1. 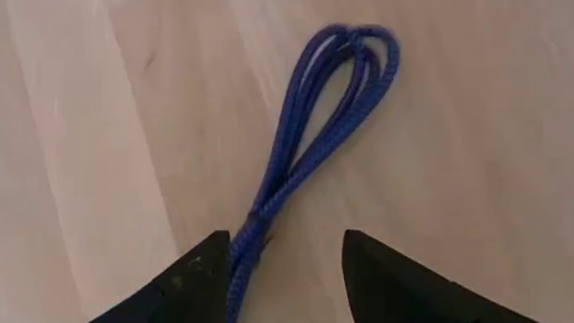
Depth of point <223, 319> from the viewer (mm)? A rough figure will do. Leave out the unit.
88
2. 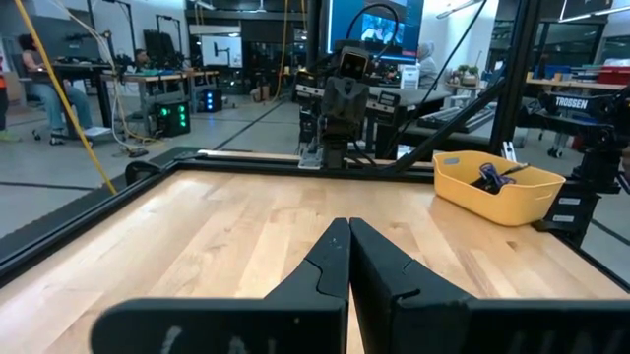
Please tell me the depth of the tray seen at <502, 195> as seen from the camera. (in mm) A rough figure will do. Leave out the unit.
517
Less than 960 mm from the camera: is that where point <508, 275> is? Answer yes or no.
Yes
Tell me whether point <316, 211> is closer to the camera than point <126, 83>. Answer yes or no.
Yes
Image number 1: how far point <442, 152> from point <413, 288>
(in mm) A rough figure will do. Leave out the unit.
69
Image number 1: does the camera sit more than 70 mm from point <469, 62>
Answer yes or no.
Yes
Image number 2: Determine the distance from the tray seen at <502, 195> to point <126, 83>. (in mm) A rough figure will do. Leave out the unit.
5072
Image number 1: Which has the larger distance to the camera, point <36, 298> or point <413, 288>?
point <36, 298>
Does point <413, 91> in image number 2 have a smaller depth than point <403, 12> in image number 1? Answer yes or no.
No
